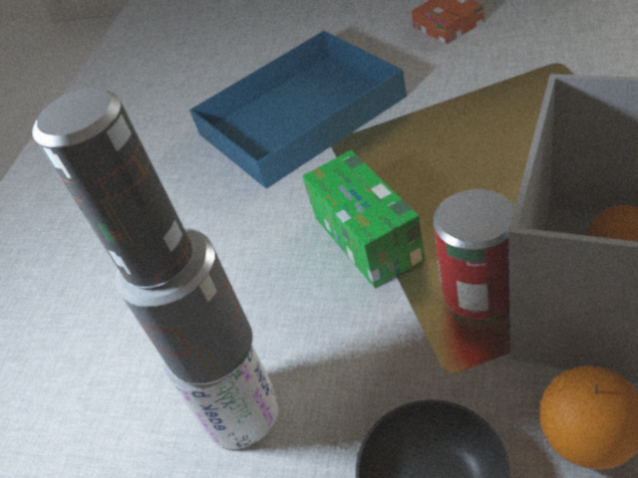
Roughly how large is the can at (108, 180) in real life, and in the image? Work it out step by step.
True size ≈ 13.7 cm
Endpoints: (65, 94), (160, 284)
Apparent size = √((160 − 65)² + (284 − 94)²) = 212 px
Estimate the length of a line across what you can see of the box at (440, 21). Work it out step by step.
True size ≈ 10.2 cm
Endpoints: (413, 21), (482, 21)
Apparent size = 482 − 413 = 69 px
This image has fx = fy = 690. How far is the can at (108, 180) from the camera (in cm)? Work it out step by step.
Distance from the camera = focal length × true size ÷ apparent size = 690 × 13.7 ÷ 212 = 44.6 cm
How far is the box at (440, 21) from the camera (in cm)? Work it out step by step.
Distance from the camera = focal length × true size ÷ apparent size = 690 × 10.2 ÷ 69 = 102.0 cm
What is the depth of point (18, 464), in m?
0.663
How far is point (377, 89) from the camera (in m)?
0.896
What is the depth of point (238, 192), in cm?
87.3
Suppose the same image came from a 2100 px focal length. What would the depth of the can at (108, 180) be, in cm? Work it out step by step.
Distance from the camera = focal length × true size ÷ apparent size = 2100 × 13.7 ÷ 212 = 135.7 cm
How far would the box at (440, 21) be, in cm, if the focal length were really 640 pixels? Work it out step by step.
Distance from the camera = focal length × true size ÷ apparent size = 640 × 10.2 ÷ 69 = 94.6 cm
